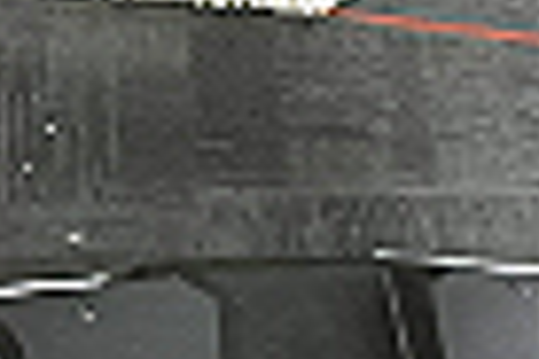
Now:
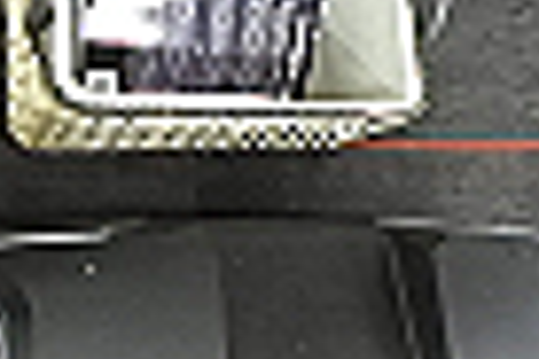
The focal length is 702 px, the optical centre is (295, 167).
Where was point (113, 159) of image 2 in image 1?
[111, 5]
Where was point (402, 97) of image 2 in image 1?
out of view
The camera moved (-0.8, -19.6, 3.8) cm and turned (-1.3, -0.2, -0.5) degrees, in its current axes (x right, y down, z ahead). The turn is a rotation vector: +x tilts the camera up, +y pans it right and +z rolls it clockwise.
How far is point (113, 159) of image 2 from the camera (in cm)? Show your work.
Match in image 1: (111, 5)
Lens distortion: small
Corrected for the turn = (111, 5) rotated by (1.3, 0.2, 0.5) degrees = (114, -13)
Shift in y = -13 − 159 = -172 px
Pixels from centre = -13 − 167 = -180 px
Depth = (focal length × move down − pixels from centre × move ahead) ÷ shift = (702 × (-19.6) − (-180) × 3.8) ÷ (-172) = (-13759.2 − (-684)) ÷ (-172) = -13075.2 ÷ (-172) = 76.0 cm
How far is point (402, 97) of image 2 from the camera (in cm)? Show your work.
Match in image 1: out of view, so can't triangulate
Estimated depth ≈ 74.3 cm
